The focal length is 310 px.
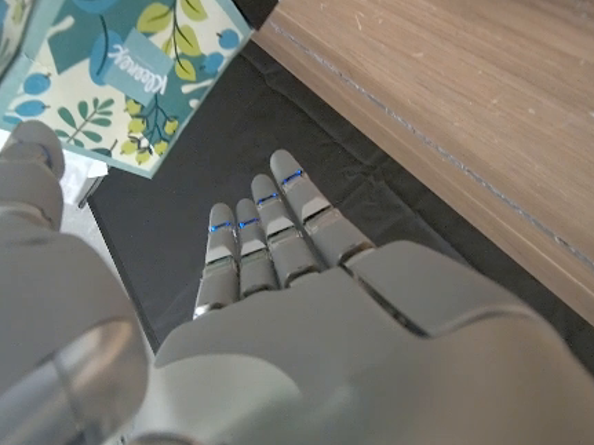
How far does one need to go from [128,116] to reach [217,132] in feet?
2.514

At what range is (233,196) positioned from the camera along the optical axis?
2.802 feet

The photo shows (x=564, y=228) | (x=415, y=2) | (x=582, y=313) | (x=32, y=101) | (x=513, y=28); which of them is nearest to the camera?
(x=32, y=101)

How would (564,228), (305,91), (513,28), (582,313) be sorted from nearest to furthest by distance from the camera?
1. (513,28)
2. (564,228)
3. (582,313)
4. (305,91)

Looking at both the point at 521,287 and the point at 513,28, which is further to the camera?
the point at 521,287

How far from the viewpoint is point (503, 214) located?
0.453 meters

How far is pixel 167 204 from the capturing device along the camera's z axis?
0.944 m

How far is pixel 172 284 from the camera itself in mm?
892

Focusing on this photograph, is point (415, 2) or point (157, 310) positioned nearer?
point (415, 2)

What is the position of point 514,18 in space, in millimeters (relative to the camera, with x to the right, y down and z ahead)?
(108, -95, 177)

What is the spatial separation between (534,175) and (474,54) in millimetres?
132

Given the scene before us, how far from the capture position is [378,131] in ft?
1.995

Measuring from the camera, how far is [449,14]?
0.209m

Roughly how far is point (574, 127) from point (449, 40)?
8.7 centimetres

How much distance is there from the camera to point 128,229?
994 millimetres

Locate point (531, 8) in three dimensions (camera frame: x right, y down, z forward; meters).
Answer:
(0.107, -0.092, 0.166)

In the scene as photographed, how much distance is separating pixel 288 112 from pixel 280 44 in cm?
19.1

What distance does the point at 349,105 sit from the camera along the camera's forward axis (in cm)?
61.7

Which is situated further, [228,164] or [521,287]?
[228,164]

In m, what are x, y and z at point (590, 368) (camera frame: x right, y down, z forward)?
(0.449, 0.210, 0.569)

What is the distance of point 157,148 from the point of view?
0.690ft

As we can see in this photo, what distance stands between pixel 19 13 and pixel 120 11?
0.043m

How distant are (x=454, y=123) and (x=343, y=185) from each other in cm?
41.3
